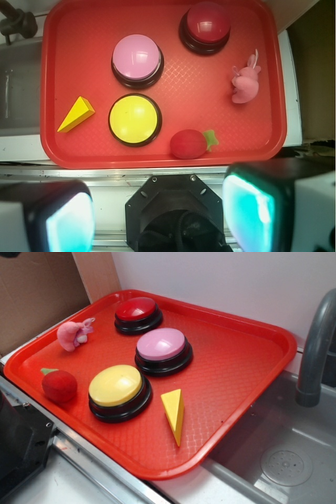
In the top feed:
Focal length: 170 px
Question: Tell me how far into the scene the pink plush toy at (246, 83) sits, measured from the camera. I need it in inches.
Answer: About 9.7 in.

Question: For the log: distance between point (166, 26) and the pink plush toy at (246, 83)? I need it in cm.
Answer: About 17.0 cm.

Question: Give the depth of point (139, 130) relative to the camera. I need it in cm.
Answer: About 26.3 cm.

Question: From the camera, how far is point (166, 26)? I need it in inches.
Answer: About 11.8 in.

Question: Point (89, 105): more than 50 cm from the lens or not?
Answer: No.

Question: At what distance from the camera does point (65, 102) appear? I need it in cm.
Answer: About 29.7 cm.

